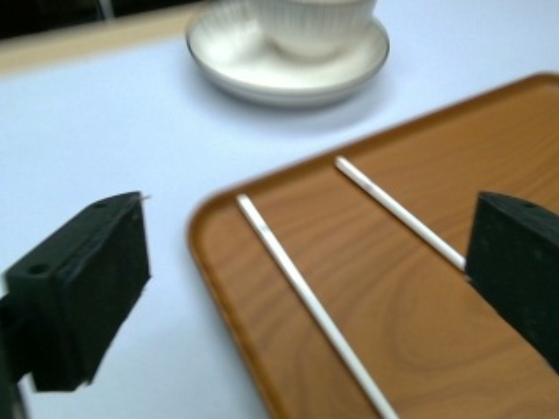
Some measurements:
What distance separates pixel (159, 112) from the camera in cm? 30.9cm
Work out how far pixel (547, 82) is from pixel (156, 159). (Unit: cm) 35.8cm
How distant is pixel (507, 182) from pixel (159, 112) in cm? 27.2cm
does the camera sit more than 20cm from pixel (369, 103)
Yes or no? yes
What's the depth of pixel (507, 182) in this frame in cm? 27.3cm
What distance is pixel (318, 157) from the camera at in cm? 26.7cm
